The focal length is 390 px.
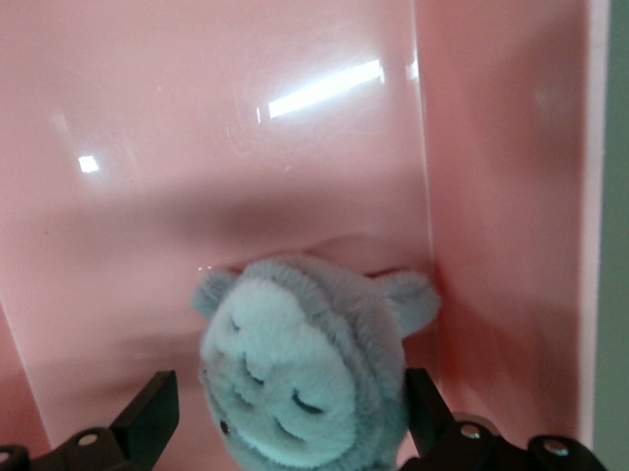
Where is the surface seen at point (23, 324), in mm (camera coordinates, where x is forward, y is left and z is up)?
(198, 150, -46)

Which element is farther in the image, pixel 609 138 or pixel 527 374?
pixel 609 138

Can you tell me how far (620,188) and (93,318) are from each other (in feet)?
0.857

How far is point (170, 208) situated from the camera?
0.593 feet

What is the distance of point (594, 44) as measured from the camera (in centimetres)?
7.3

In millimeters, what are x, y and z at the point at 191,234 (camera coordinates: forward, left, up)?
(184, 58, 1)

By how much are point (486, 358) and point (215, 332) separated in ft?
0.327

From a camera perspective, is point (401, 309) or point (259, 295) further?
point (401, 309)

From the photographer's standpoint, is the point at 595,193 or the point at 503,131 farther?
the point at 503,131

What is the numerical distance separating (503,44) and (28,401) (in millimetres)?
268

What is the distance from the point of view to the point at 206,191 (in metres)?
0.179

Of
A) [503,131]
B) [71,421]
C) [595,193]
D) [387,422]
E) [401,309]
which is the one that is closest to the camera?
[595,193]

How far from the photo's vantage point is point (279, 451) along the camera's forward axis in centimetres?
12.9

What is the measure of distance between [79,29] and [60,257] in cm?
10.5

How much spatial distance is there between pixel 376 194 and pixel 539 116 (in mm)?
90

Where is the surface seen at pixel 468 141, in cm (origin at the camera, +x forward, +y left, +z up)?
(12.7, -5.1, 3.1)

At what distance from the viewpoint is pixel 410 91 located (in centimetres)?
16.6

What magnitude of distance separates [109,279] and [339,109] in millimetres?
138

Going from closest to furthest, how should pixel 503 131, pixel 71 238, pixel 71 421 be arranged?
1. pixel 503 131
2. pixel 71 238
3. pixel 71 421

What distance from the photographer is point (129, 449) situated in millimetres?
113

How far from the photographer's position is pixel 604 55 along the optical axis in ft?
0.241

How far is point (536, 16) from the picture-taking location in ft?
0.280

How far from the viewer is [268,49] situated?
164 mm
